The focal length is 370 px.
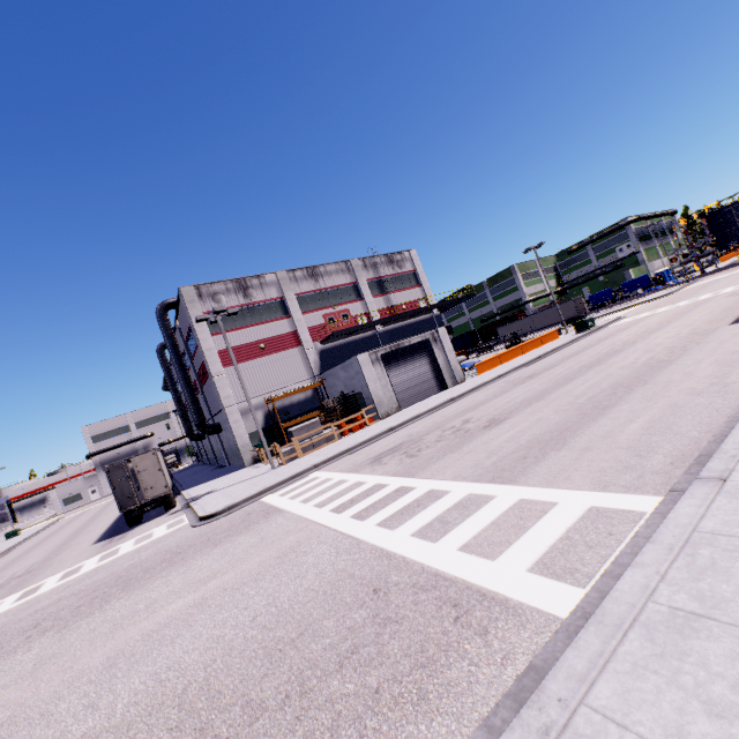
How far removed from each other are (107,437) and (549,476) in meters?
93.0

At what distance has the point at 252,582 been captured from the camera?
809cm

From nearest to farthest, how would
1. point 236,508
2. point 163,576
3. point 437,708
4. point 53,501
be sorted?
1. point 437,708
2. point 163,576
3. point 236,508
4. point 53,501

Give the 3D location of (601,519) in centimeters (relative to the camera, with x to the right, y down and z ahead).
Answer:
(353, 228, 563)

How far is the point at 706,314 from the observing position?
20.3 metres

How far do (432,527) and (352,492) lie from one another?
4.97 m

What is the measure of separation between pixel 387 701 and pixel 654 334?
913 inches

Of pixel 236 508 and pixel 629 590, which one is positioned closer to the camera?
pixel 629 590

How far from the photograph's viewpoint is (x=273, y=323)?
105 feet

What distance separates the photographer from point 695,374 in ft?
35.3

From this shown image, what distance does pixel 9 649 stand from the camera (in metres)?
9.62

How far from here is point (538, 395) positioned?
1595cm

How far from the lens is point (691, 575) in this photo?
3697 mm

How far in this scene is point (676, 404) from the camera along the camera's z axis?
9.04 metres

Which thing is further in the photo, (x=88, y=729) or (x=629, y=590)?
(x=88, y=729)

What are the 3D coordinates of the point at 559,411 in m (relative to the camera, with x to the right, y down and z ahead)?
(6.31, 1.40, 12.28)

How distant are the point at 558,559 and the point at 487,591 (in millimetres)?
1081

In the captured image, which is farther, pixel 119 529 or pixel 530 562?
pixel 119 529

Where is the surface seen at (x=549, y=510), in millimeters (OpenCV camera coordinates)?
(3119, 2457, 6418)

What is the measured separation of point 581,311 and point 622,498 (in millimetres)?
57510

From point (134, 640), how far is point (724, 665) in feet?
30.8

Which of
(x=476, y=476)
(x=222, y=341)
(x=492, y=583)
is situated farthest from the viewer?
(x=222, y=341)

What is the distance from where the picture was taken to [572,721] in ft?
9.23
